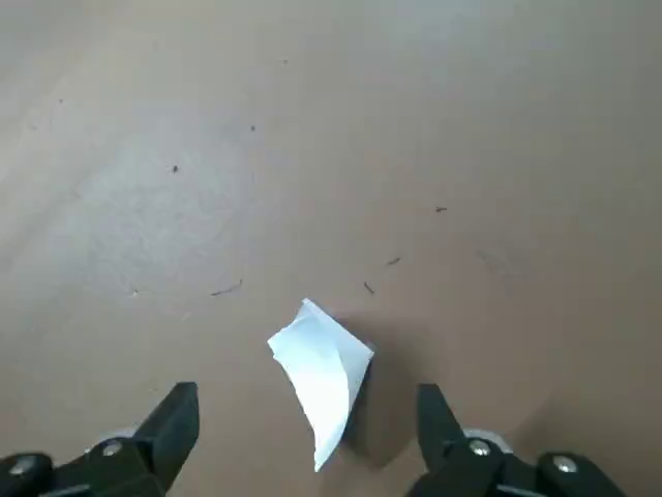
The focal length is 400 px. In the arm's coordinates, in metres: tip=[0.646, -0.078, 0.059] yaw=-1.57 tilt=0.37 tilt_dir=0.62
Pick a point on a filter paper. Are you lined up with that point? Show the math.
Filter paper: pixel (325, 378)
Spot straight below the gripper: (326, 381)
Offset right in the image ≈ -0.001 m
Offset up in the image ≈ 0.001 m
Image right, in the arm's axes = (cos(yaw), sin(yaw)) = (cos(-1.57), sin(-1.57)) = (0.001, -1.000)
Image up, in the arm's axes = (-sin(yaw), cos(yaw)) = (1.000, 0.001)
Move = offset right * image right + offset up * image up = -0.001 * (0.001, -1.000) + 0.001 * (1.000, 0.001) = (0.001, 0.001) m
New position = tip + move = (0.646, -0.078) + (0.001, 0.001) = (0.647, -0.077) m
Distance to move = sqrt(0.001^2 + 0.001^2) = 0.001 m
Lined up (within 0.02 m)? 0.001 < 0.02, so yes
